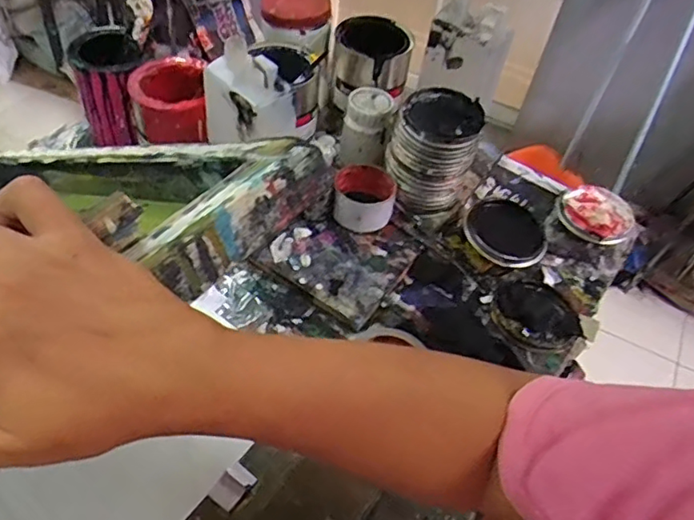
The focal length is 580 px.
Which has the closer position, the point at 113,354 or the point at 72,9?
the point at 113,354

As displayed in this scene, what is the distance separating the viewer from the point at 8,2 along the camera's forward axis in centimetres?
218.9

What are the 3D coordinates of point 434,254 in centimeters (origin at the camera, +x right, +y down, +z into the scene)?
(10.9, -0.8, 73.5)

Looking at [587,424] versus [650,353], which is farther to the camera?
[650,353]

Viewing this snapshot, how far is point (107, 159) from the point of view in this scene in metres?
0.50

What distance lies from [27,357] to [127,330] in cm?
4.2

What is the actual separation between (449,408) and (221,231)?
16.9 centimetres

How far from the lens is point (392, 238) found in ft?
2.44

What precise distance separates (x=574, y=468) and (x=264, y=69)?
1.507 feet

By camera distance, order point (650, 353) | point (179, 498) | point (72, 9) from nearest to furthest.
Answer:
1. point (179, 498)
2. point (650, 353)
3. point (72, 9)

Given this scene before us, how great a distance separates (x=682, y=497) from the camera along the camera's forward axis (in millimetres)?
275

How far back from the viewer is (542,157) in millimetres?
2213

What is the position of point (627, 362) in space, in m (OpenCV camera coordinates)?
(0.801, 0.293, 1.702)

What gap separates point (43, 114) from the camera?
2293 millimetres

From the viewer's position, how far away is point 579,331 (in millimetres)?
709

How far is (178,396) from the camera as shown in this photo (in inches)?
10.32

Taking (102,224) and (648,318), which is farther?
(648,318)

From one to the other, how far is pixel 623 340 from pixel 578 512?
1562 millimetres

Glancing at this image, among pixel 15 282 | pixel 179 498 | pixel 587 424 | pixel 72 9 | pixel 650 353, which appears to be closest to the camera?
pixel 15 282

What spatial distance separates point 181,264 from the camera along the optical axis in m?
0.31

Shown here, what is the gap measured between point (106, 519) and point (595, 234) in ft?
2.27

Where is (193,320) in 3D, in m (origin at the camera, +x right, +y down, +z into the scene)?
(-0.075, 0.030, 0.281)

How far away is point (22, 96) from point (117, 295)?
2439 mm
